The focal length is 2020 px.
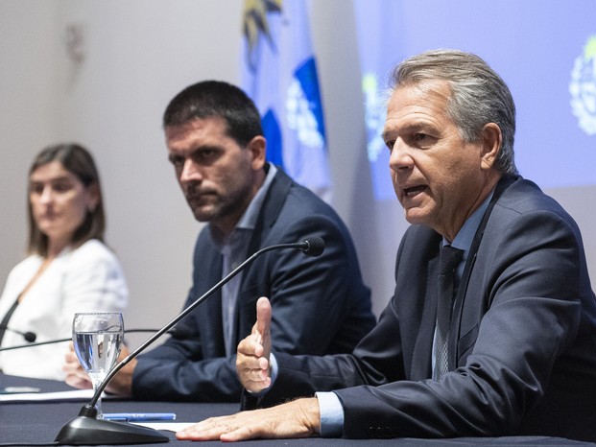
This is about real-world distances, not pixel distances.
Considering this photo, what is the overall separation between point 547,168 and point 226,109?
1176 mm

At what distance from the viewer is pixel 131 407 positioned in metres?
4.91

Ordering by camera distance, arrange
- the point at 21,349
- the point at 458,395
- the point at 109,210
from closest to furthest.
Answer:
the point at 458,395
the point at 21,349
the point at 109,210

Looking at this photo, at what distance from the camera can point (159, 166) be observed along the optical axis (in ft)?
36.5

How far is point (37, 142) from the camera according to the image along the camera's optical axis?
1337 centimetres

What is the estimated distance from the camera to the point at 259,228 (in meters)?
6.24

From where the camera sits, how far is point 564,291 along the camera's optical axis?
3.76 meters

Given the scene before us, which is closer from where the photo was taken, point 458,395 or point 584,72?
point 458,395

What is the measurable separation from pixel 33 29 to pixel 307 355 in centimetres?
857

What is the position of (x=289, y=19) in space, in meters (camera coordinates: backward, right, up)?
(-8.02, -0.03, 0.81)

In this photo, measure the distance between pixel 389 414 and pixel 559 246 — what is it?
66cm

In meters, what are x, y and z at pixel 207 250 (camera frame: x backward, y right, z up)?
(-6.76, -0.30, -0.09)

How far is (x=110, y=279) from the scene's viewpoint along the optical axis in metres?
8.04

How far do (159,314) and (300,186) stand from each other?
15.6ft

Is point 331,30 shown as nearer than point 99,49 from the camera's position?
Yes

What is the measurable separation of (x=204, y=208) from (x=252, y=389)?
2.08m

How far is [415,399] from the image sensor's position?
3389 mm

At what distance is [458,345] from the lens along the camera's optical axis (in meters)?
4.07

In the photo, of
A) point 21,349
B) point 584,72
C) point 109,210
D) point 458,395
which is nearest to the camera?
point 458,395

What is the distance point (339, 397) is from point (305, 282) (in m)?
2.37

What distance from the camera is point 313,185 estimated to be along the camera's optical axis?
7703mm

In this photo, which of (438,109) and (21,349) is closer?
(438,109)

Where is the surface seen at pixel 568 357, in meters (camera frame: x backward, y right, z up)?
(-3.98, 0.53, -0.26)
